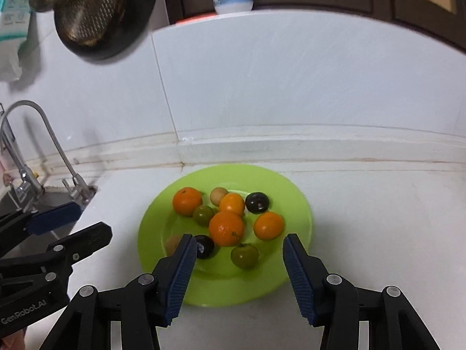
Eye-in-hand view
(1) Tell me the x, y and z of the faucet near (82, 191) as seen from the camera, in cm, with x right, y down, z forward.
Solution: (-32.9, 2.1, 35.6)
